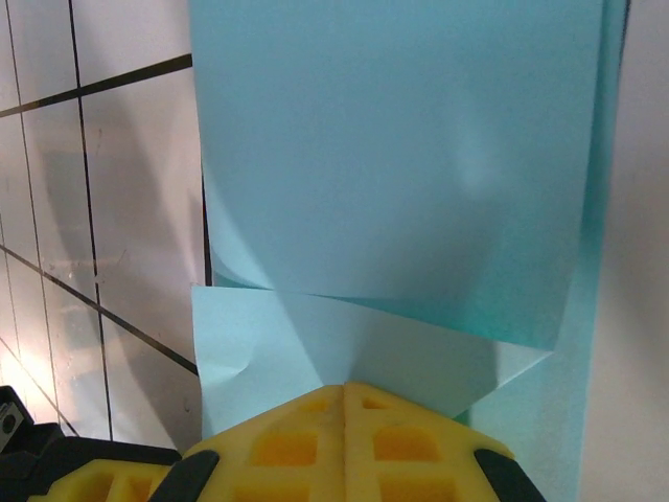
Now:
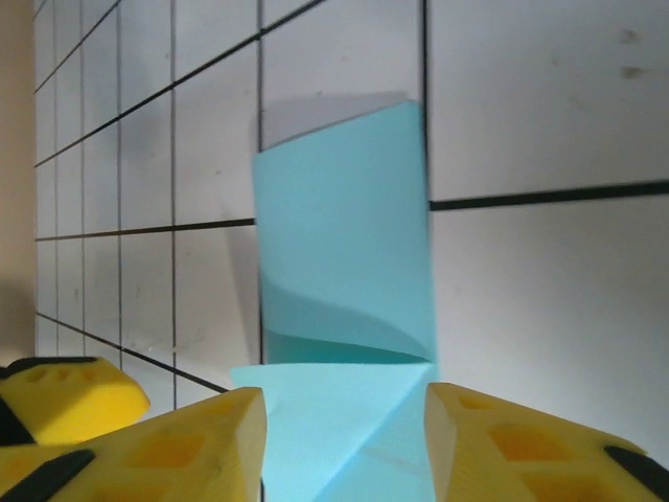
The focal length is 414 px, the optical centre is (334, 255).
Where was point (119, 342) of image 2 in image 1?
[38, 262]
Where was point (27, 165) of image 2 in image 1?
out of view
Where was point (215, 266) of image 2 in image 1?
[137, 149]
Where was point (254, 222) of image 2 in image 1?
[191, 61]
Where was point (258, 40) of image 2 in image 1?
out of view
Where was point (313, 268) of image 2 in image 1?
[296, 141]
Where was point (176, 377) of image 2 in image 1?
[102, 321]
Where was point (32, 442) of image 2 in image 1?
out of view
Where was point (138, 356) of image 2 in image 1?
[59, 283]
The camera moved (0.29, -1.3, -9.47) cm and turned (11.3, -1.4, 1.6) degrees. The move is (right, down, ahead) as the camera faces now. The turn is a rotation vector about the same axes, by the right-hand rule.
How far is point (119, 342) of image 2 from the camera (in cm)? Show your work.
Same point in image 1: (38, 262)
Lens distortion: small
Corrected for the turn = (38, 262) rotated by (-11.3, 1.4, -1.6) degrees = (47, 352)
Parallax in x = 47 - 119 = -72 px
Pixels from centre = 47 - 334 = -287 px
Depth = (focal length * move right - pixels from centre * move ahead) / parallax = (414 * 0.29 - (-287) * (-9.47)) / (-72) = (120.06 - 2717.89) / (-72) = -2597.83 / (-72) = 36.1 cm
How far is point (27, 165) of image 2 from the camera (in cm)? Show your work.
Same point in image 1: out of view, so can't triangulate
Depth by eye: about 59.2 cm
